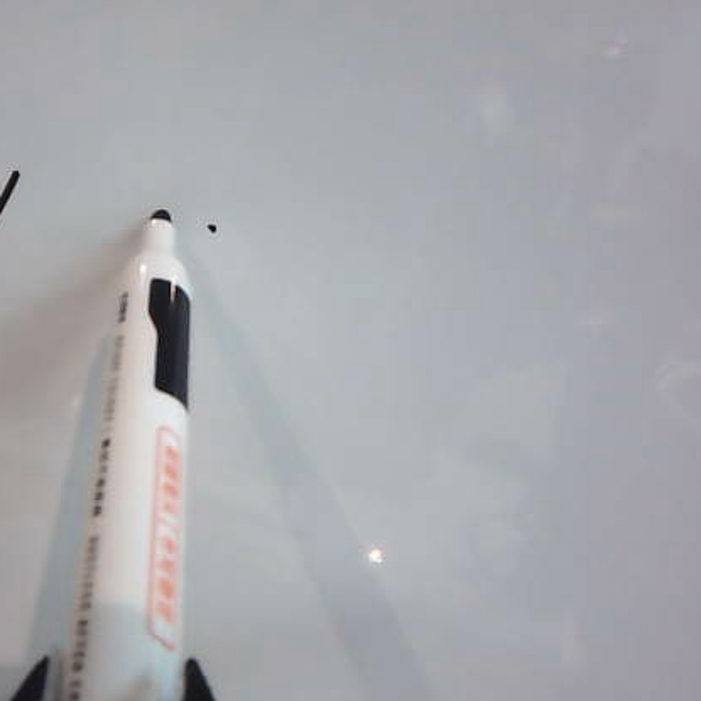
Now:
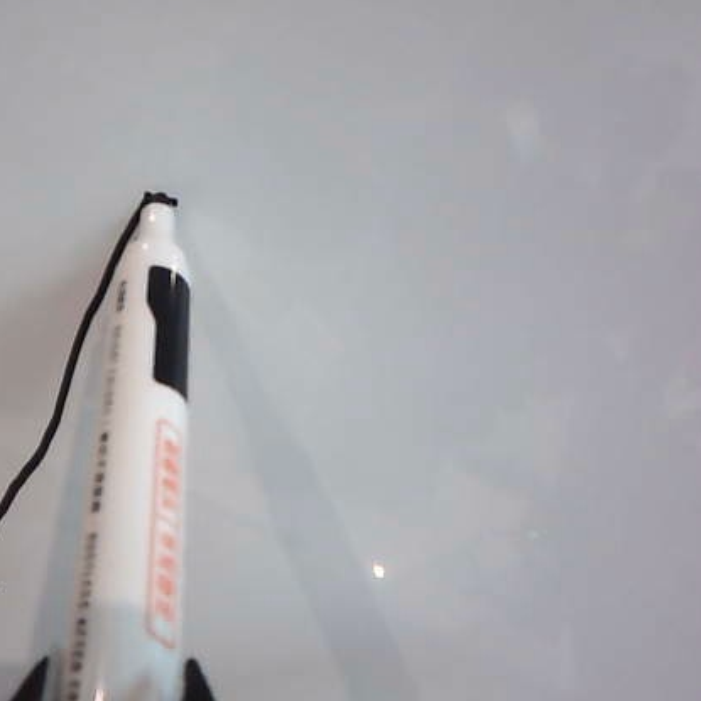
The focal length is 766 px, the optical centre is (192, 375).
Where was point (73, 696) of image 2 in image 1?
on the gripper
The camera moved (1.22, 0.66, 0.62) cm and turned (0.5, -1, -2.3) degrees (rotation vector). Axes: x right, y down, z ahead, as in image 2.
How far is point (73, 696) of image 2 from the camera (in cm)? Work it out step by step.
Match in image 1: it moves with the camera, so can't triangulate
Depth by eye ≈ 8.8 cm
